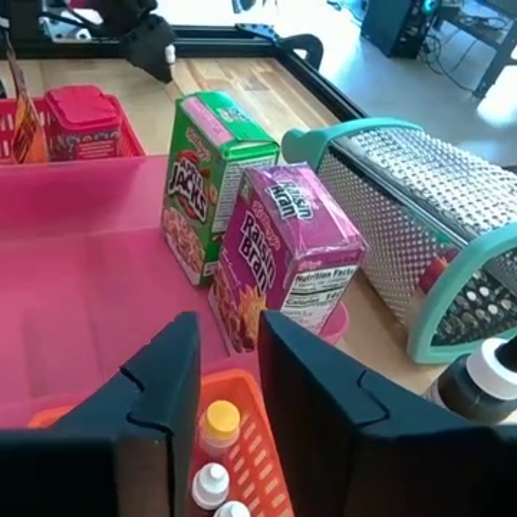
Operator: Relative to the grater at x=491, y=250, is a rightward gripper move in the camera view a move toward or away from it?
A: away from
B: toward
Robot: B
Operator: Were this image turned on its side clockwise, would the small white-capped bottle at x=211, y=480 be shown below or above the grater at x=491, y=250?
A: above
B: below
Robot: A
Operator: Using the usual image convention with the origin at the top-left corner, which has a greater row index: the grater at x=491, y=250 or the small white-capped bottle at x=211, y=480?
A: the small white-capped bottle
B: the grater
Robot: A
